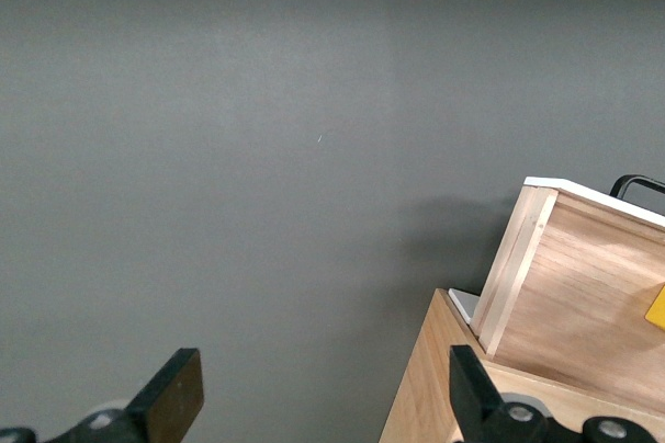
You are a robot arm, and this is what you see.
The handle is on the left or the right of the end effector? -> right
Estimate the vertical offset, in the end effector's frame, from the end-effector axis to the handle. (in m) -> up 0.072 m
